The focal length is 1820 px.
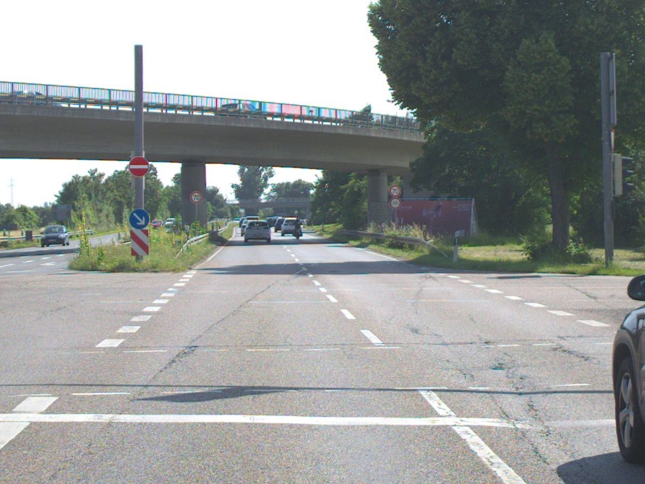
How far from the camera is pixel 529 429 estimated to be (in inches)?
528

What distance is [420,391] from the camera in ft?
52.7

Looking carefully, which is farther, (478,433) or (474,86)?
(474,86)

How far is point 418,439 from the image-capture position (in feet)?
41.2

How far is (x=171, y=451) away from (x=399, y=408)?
3.38 meters

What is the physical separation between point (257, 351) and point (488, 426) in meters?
7.49

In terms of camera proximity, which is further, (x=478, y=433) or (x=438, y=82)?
(x=438, y=82)

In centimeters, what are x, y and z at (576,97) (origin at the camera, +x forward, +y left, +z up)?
(5965, -831, 468)

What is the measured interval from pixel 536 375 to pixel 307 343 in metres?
4.62

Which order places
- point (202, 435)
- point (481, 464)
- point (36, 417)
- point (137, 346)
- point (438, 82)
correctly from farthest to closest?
point (438, 82) → point (137, 346) → point (36, 417) → point (202, 435) → point (481, 464)

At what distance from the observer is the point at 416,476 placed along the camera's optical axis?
10.9 meters

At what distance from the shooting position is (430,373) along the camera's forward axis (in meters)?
17.9

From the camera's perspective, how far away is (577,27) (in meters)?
61.1

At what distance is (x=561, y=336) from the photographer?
2361 centimetres

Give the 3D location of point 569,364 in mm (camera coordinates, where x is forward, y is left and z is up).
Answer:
(19122, -2584, -1273)

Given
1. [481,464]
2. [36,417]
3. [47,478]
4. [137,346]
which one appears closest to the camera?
[47,478]

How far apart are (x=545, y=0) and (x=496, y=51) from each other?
110 inches

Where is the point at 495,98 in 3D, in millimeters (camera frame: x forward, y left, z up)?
(64042, -6068, 4989)

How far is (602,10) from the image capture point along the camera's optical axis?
60.5 metres

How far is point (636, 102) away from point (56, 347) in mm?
41262

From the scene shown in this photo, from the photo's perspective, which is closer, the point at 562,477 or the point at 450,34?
the point at 562,477

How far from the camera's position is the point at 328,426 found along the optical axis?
43.6 ft

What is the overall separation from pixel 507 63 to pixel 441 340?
39696 mm
